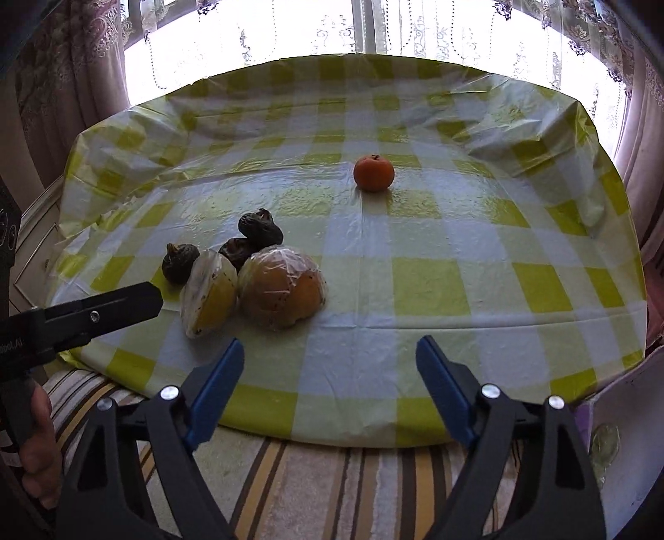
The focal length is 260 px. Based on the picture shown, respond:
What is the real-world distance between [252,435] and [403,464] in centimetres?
8.9

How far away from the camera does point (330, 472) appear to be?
0.352ft

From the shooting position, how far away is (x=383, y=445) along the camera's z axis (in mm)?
118

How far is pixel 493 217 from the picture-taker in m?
0.234

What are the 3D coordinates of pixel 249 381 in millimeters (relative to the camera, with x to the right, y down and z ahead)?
(-51, 67, 144)

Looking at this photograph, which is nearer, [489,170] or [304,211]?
[304,211]

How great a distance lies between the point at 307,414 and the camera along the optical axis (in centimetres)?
12.9

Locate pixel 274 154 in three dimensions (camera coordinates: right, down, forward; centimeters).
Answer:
(-9.4, -19.7, 38.2)

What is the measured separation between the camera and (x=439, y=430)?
0.378 feet

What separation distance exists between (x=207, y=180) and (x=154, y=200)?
10.0 centimetres

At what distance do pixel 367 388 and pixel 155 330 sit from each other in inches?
6.74

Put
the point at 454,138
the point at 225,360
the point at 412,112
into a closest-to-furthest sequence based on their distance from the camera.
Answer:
1. the point at 225,360
2. the point at 454,138
3. the point at 412,112

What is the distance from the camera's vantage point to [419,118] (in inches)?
15.85

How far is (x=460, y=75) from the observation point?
1.293ft

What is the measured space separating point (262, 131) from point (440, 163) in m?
0.356

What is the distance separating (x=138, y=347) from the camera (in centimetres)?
16.1

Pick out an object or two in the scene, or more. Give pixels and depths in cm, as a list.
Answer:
- cloth (457, 291): 17.6 cm
- orange tangerine (374, 173): 25.4 cm

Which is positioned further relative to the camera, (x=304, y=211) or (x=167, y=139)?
(x=167, y=139)
